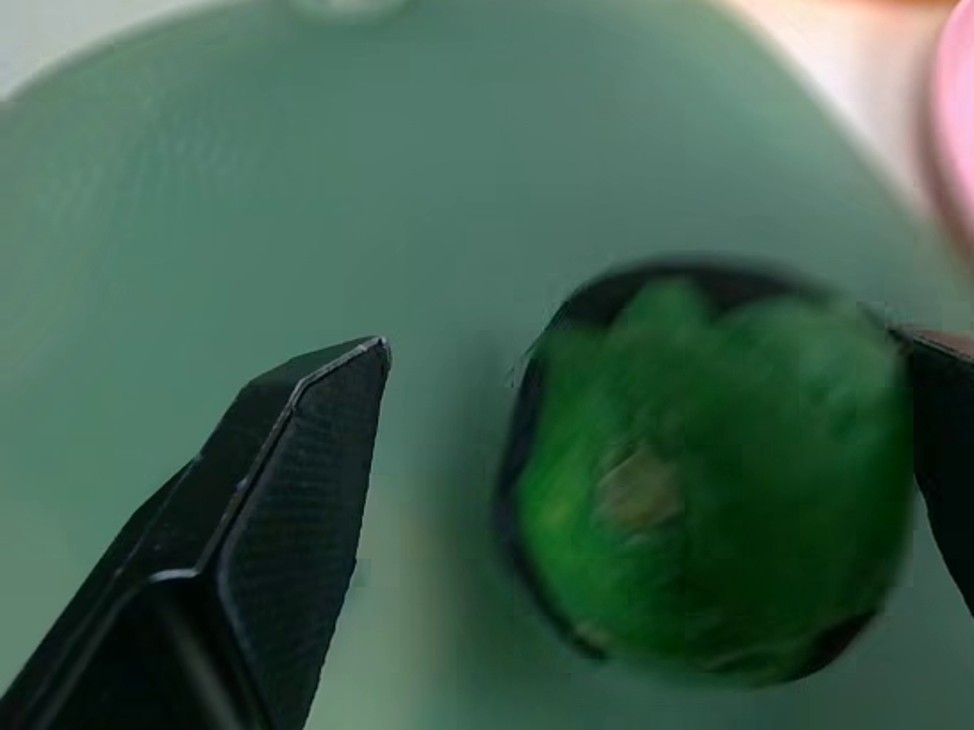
Looking at the picture, what's the actual width of the green-and-black ball?
5.0 cm
